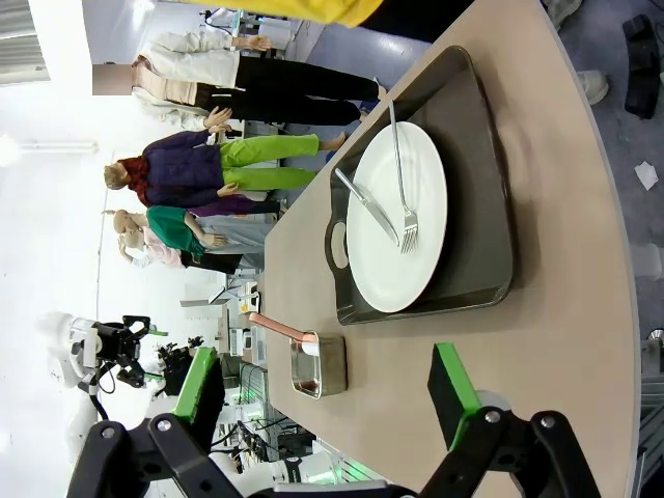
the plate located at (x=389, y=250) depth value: 0.53 meters
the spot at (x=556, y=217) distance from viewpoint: 0.29 meters
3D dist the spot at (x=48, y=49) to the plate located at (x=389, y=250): 4.01 meters
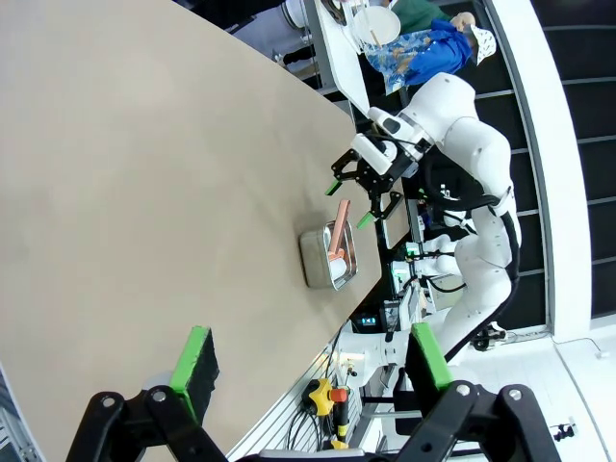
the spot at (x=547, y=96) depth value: 2.82 meters
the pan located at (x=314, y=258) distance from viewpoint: 0.62 meters
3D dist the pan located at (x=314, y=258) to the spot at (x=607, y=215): 3.70 meters
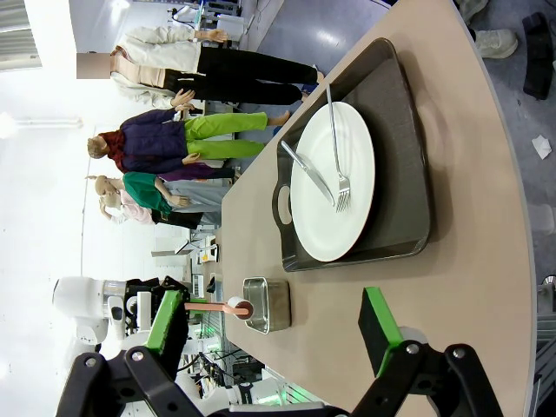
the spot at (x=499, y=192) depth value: 0.25 meters
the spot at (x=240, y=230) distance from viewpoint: 1.06 meters
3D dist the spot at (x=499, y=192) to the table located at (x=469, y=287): 0.10 meters
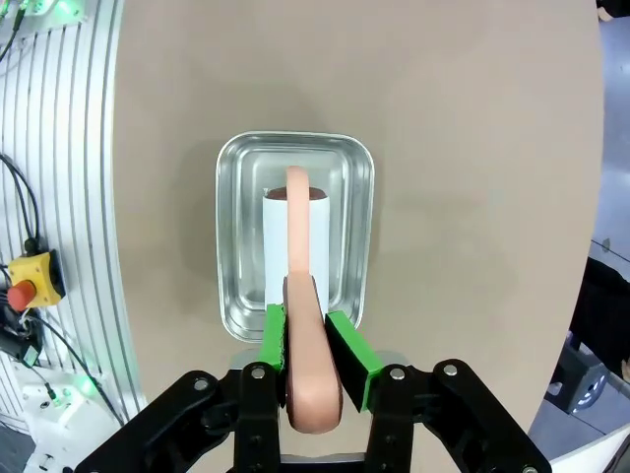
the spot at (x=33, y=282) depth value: 0.41 meters
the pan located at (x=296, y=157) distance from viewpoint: 0.29 meters
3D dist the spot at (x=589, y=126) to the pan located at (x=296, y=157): 0.39 meters
